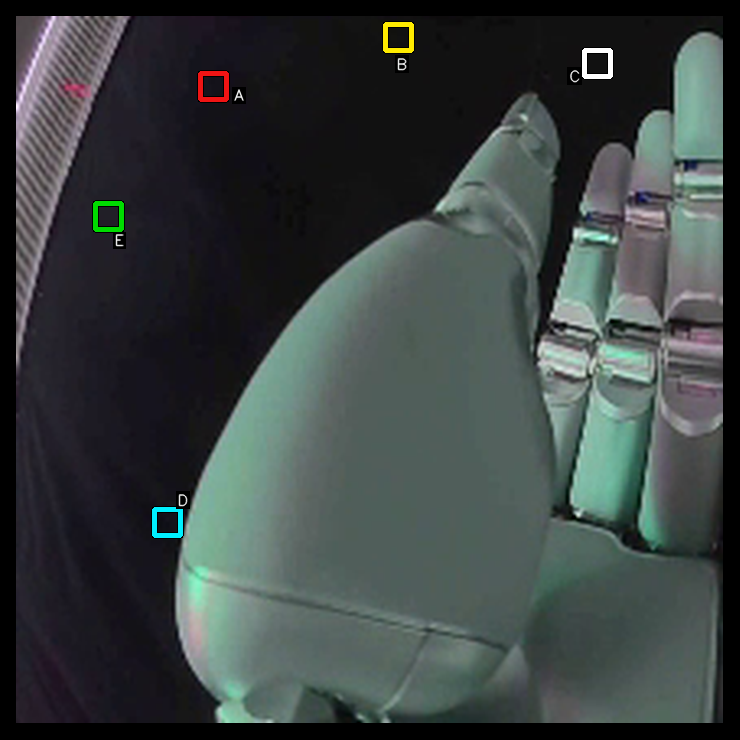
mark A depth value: 91 cm
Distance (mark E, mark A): 43 cm
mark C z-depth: 52 cm
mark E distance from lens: 109 cm
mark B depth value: 68 cm
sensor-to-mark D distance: 89 cm
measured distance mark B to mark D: 88 cm
